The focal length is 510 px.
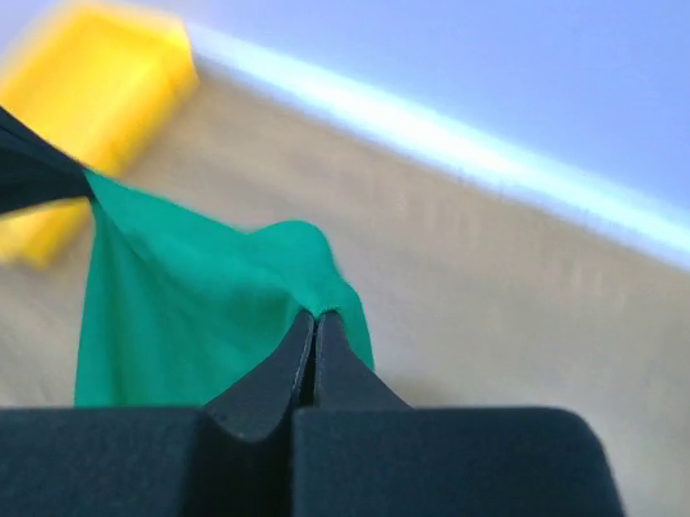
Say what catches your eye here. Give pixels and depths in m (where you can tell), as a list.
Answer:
- fabric (194, 304)
- tray (79, 87): 0.754 m

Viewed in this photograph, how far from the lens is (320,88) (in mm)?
668

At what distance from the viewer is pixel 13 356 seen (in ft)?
1.916

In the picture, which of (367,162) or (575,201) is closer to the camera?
(575,201)

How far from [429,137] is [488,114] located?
87mm

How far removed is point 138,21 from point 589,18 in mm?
596

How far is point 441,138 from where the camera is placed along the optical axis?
0.603 meters

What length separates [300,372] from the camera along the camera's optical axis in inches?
3.86

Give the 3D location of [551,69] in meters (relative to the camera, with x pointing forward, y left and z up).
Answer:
(0.441, -0.181, 0.166)

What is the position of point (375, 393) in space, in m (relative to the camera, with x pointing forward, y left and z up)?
(0.085, -0.005, -0.023)

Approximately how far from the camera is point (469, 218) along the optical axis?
0.555 meters

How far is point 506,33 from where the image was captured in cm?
43.8

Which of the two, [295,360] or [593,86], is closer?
[295,360]

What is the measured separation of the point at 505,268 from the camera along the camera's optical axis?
523 millimetres

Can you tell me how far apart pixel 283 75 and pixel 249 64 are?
2.36 inches

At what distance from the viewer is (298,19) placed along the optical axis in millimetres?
591

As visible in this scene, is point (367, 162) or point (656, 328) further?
point (367, 162)

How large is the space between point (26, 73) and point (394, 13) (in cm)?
55.4
